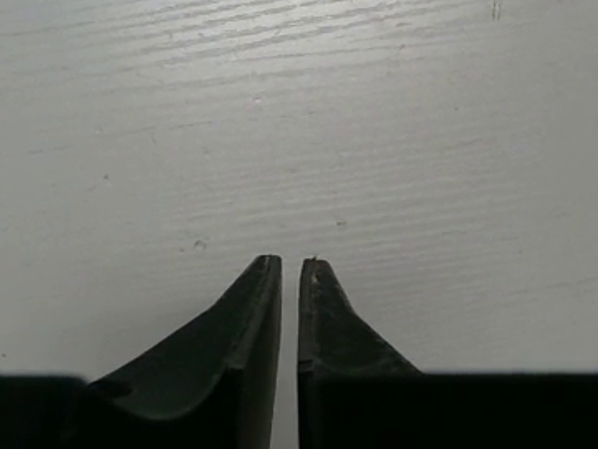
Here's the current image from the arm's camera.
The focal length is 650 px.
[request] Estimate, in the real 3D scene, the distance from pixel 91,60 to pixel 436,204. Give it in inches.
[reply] Around 5.5 inches, point to point.
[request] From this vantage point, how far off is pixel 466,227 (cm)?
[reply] Estimated at 25.1 centimetres.
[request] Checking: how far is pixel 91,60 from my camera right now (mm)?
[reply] Close to 238 millimetres.
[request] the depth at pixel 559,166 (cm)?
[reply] Somewhere near 24.9 centimetres.
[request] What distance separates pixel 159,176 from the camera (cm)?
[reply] Around 24.4 centimetres.
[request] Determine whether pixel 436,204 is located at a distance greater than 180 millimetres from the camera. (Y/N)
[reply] Y
